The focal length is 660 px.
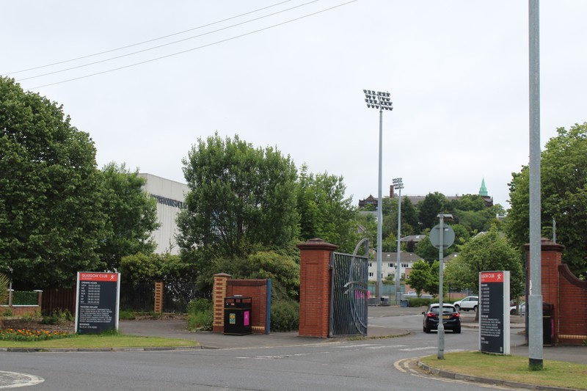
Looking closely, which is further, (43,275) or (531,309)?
(43,275)

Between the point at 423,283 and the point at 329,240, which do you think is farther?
the point at 423,283

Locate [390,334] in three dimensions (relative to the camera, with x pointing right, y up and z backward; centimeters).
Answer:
(424, -605, -2898)

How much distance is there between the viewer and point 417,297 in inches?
3137

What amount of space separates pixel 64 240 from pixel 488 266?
92.8 ft

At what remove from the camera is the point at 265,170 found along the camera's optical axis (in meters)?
35.8

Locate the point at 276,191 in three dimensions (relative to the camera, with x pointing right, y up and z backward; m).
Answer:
(-0.87, 0.23, -34.91)

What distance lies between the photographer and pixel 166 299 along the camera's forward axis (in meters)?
37.0

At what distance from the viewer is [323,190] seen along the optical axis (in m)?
58.4

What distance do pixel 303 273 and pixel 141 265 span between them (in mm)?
15442

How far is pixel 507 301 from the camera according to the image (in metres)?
18.2

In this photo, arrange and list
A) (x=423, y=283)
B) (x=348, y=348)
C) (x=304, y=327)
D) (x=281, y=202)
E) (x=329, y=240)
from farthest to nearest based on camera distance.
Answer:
(x=423, y=283) > (x=329, y=240) > (x=281, y=202) > (x=304, y=327) > (x=348, y=348)

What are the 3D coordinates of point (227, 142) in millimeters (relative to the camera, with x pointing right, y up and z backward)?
(-3614, 2907, -36562)

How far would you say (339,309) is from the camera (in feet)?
83.9

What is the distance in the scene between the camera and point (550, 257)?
23.3m

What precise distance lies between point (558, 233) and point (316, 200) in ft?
89.1

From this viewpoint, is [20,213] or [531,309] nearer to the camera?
[531,309]

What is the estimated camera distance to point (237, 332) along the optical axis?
82.8ft

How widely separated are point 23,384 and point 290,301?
62.0 feet

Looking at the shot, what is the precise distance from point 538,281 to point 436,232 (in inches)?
157

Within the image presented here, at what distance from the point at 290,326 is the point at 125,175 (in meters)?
21.9

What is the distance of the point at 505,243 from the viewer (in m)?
44.7

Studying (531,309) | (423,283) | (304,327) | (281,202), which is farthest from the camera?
(423,283)
